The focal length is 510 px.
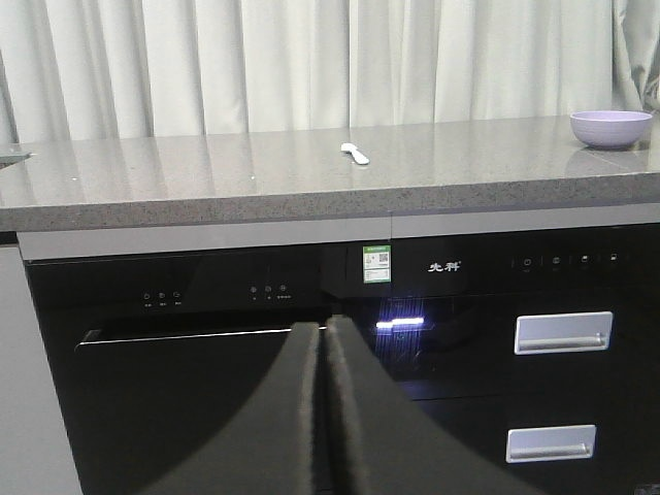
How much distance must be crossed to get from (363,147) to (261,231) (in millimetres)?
382

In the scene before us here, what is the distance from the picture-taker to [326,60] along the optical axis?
4.406ft

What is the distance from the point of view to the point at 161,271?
0.84 metres

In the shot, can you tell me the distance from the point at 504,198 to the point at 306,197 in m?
0.31

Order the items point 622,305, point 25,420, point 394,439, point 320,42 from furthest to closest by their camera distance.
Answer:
point 320,42
point 25,420
point 622,305
point 394,439

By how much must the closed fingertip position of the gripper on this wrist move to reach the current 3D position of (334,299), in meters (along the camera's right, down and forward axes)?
(0.028, 0.093, 0.747)

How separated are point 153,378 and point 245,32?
87.0 cm

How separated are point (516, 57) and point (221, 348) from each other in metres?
1.05

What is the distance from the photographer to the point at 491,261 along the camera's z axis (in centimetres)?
82.5

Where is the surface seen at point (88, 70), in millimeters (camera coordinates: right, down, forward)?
(-613, -417, 1385)

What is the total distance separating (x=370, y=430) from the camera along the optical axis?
0.07 metres

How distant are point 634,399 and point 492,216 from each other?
0.43 metres

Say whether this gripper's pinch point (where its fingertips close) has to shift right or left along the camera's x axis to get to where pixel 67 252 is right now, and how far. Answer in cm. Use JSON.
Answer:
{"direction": "left", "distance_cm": 39.6}

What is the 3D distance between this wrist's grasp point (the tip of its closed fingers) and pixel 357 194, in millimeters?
680

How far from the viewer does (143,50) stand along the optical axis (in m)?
1.36

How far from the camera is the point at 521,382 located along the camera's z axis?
90.0 centimetres

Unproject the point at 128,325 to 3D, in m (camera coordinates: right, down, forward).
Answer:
(-0.318, 0.166, 0.869)

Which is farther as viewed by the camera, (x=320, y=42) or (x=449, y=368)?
(x=320, y=42)

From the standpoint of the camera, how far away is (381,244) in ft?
2.75

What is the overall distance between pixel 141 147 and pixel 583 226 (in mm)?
965

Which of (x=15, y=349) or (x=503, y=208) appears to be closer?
(x=503, y=208)

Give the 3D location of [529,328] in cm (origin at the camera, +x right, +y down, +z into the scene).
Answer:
(35.1, 16.9, 85.8)

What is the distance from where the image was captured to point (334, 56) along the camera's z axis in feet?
4.40

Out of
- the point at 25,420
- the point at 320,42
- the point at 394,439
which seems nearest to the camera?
the point at 394,439

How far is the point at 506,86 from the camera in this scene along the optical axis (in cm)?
137.6

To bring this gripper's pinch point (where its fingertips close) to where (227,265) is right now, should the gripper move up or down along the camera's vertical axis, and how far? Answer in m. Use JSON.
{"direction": "down", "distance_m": 0.034}

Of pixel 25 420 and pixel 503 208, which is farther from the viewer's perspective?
pixel 25 420
